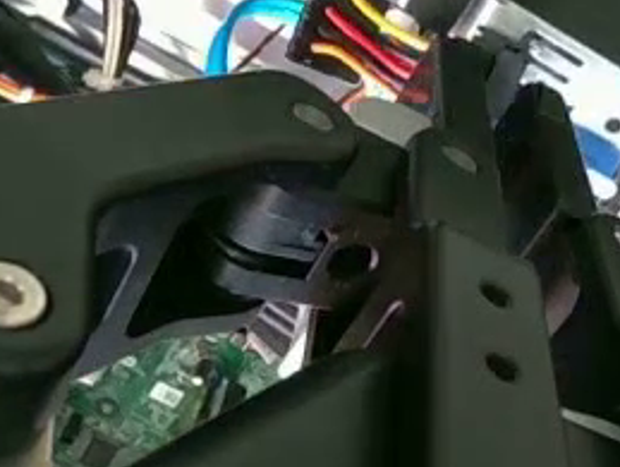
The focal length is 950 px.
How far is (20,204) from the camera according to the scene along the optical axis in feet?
0.267

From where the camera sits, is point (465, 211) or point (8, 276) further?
point (465, 211)

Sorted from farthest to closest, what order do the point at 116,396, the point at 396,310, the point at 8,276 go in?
the point at 116,396
the point at 396,310
the point at 8,276

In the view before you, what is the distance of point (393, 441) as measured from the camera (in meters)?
0.079

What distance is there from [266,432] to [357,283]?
0.131 feet

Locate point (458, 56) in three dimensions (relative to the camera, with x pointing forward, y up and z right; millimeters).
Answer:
(152, 29, 24)

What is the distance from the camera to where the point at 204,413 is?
39.4cm

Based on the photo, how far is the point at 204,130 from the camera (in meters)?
0.101

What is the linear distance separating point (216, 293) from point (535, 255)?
4.7 centimetres

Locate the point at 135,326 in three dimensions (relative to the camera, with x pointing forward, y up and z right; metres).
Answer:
(0.105, -0.010, -0.018)

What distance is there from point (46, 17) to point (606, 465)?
309 mm

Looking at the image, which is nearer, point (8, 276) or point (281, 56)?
point (8, 276)

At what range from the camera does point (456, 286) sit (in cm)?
9.0

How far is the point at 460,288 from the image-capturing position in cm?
9.0

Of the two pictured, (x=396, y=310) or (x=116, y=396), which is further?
(x=116, y=396)

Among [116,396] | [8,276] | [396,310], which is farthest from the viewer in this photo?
[116,396]

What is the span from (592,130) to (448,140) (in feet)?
0.208

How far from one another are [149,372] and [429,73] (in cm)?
30.9

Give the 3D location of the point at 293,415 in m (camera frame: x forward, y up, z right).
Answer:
(0.079, -0.015, -0.001)

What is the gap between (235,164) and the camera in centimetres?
10.0

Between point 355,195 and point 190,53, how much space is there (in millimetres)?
258

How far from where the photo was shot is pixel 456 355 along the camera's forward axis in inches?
3.19

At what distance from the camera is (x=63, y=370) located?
7.2 cm
